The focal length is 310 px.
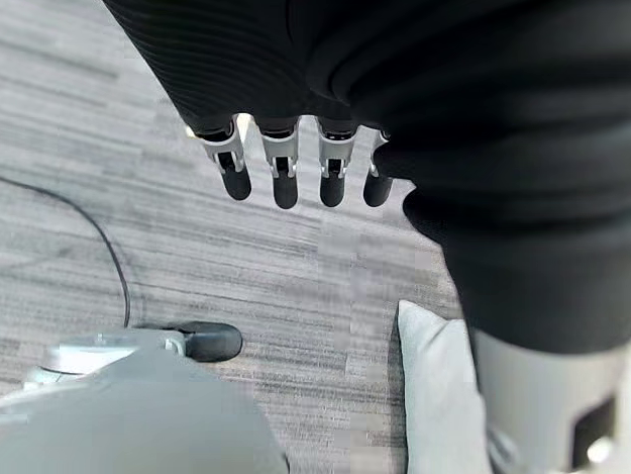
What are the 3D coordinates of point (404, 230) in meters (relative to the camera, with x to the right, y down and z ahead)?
(0.184, -0.012, 0.650)

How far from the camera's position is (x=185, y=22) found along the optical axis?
70 millimetres

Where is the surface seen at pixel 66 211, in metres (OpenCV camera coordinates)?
(-0.409, -0.040, 0.537)

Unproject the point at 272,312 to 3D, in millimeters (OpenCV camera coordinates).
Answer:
(-77, 136, 558)

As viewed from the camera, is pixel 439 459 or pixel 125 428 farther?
pixel 439 459

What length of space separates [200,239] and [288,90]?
0.514 m

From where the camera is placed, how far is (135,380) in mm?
188

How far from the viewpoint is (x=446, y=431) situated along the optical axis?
48.5 cm

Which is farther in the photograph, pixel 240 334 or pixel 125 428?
pixel 240 334

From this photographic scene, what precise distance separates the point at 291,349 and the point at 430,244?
13.91 inches

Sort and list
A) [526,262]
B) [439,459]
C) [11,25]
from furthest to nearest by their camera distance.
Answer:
1. [11,25]
2. [439,459]
3. [526,262]

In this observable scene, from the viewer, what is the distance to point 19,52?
1.883ft

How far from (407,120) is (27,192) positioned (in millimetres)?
678

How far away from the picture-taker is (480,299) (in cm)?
6.3

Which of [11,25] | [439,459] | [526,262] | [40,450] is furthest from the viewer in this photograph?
[11,25]

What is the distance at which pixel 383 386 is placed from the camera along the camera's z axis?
1.831 feet

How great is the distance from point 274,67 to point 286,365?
0.532 m

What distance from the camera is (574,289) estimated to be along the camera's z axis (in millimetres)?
52

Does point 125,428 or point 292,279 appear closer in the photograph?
point 125,428

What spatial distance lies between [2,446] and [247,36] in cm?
17.2

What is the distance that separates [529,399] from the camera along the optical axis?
0.062 m

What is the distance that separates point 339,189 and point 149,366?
7.11 inches

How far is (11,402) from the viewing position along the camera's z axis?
0.144 metres
